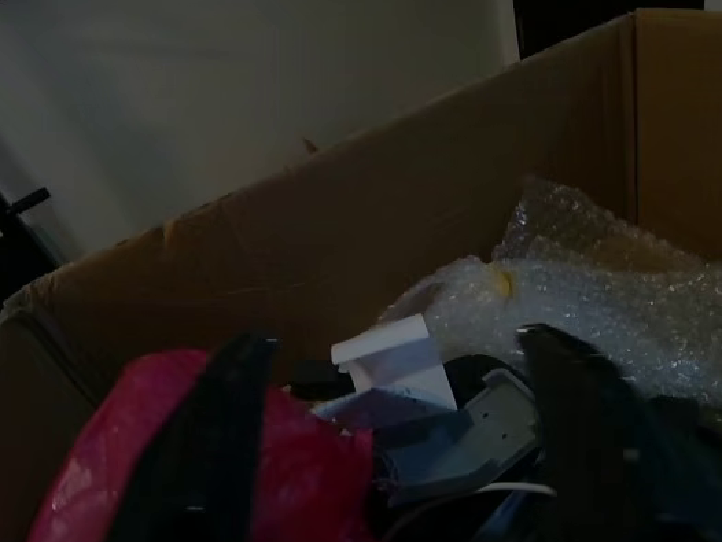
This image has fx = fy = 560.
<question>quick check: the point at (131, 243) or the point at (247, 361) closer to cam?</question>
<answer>point at (247, 361)</answer>
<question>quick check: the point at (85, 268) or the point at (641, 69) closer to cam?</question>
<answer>point at (85, 268)</answer>
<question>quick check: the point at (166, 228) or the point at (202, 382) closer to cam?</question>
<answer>point at (202, 382)</answer>
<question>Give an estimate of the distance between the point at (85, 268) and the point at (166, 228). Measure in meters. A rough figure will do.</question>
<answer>0.04</answer>
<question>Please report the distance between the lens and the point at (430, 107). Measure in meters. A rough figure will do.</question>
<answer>0.31</answer>
